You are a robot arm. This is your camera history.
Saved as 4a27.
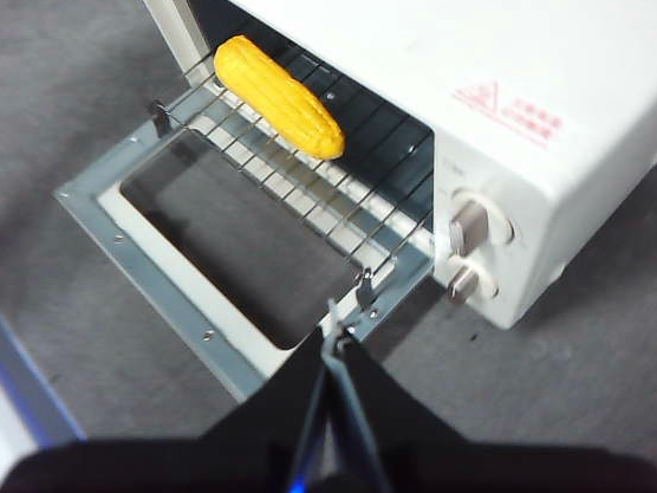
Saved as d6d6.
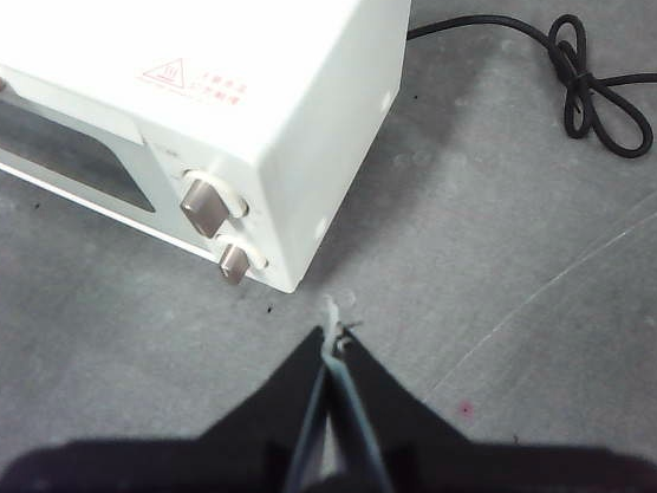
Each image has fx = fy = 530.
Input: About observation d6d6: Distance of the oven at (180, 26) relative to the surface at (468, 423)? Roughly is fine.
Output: 304 millimetres
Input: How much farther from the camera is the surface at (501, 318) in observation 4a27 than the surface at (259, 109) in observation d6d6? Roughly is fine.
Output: 125 millimetres
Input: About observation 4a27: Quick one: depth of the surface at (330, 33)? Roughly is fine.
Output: 273 millimetres
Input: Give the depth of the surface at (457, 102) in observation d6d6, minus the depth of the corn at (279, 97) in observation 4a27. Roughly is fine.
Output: 113 millimetres
